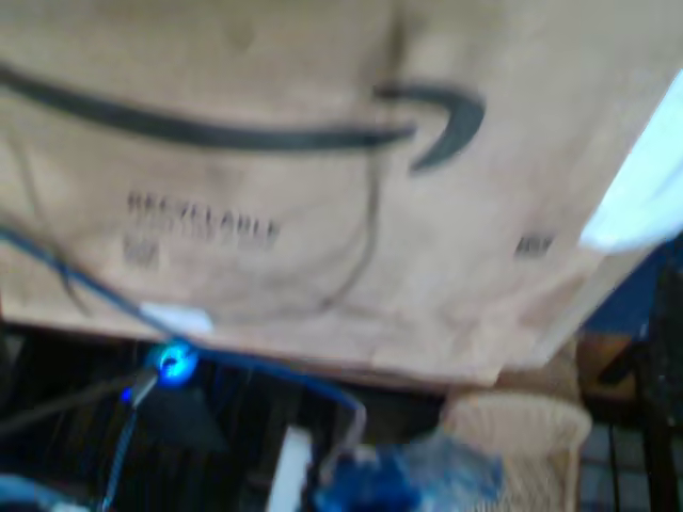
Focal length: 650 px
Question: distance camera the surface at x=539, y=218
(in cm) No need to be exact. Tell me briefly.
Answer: That's 40 cm.

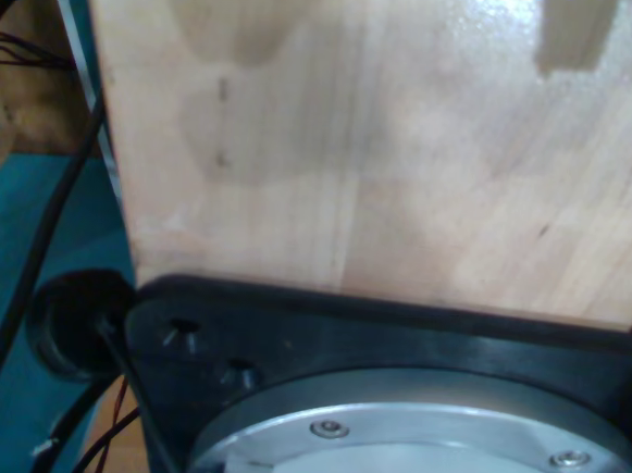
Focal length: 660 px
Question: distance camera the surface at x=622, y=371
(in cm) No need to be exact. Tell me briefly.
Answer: That's 13 cm.

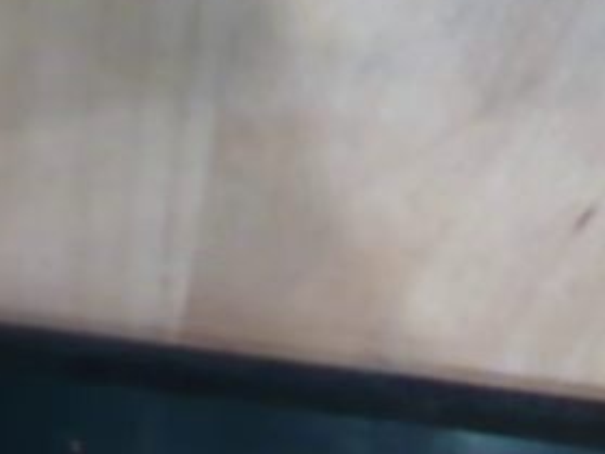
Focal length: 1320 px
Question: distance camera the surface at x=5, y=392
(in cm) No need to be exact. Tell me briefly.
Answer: That's 13 cm.

